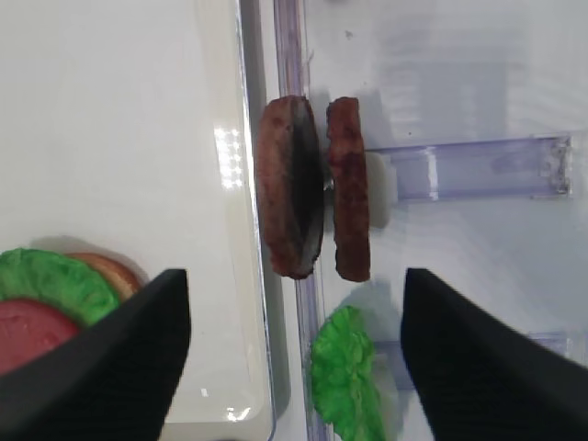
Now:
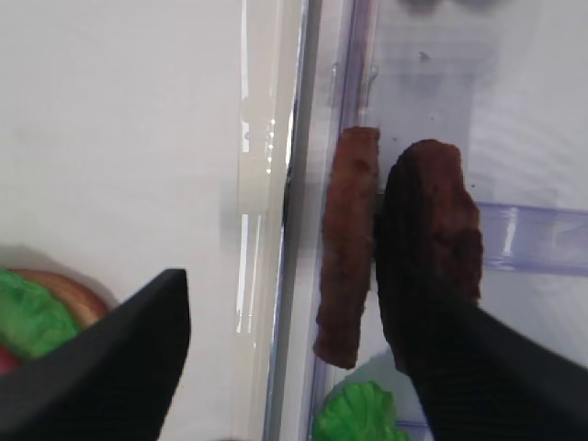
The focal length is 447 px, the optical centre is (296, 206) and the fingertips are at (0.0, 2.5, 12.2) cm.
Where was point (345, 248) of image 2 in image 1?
[268, 181]
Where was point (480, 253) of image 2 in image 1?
[363, 169]
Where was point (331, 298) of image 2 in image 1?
[266, 221]
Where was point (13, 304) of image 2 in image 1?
[62, 276]
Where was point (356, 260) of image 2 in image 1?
[276, 189]
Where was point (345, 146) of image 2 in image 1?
[268, 111]
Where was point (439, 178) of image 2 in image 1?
[336, 122]
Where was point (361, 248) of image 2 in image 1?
[279, 180]
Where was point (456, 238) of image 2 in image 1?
[342, 160]
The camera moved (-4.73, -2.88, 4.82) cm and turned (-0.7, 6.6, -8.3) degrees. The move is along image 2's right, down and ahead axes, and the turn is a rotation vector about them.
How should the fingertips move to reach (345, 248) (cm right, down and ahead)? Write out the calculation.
In image 1: (268, 181)
Lens distortion: small
Without the rotation = (268, 181) rotated by (0.7, -6.6, 8.3) degrees = (220, 168)
Shift in x = 220 - 345 = -125 px
Pixels from centre = 220 - 296 = -76 px
Depth = (focal length · move right - pixels from centre · move ahead) / shift = (447 · (-4.73) - (-76) · 4.82) / (-125) = (-2114.31 - (-366.32)) / (-125) = -1747.99 / (-125) = 14.0 cm
Right of the camera = (x - centre x) · depth / focal length = (345 - 296) · 14.0 / 447 = 1.5 cm
Down from the camera = (y - centre y) · depth / focal length = (248 - 206) · 14.0 / 447 = 1.3 cm
From the fingertips = (right, down, depth) - fingertips = (1.5, 1.3, 14.0) - (0.0, 2.5, 12.2) = (1.5, -1.2, 1.8) cm
Between the fingers? no
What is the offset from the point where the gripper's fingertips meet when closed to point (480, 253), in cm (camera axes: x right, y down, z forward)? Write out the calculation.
In image 1: (363, 169)
Lens distortion: small
Without the rotation = (363, 169) rotated by (0.7, -6.6, 8.3) degrees = (316, 170)
Shift in x = 316 - 480 = -164 px
Pixels from centre = 316 - 296 = 20 px
Depth = (focal length · move right - pixels from centre · move ahead) / shift = (447 · (-4.73) - 20 · 4.82) / (-164) = (-2114.31 - 96.4) / (-164) = -2210.71 / (-164) = 13.5 cm
Right of the camera = (x - centre x) · depth / focal length = (480 - 296) · 13.5 / 447 = 5.6 cm
Down from the camera = (y - centre y) · depth / focal length = (253 - 206) · 13.5 / 447 = 1.4 cm
From the fingertips = (right, down, depth) - fingertips = (5.6, 1.4, 13.5) - (0.0, 2.5, 12.2) = (5.6, -1.1, 1.3) cm
Between the fingers? no
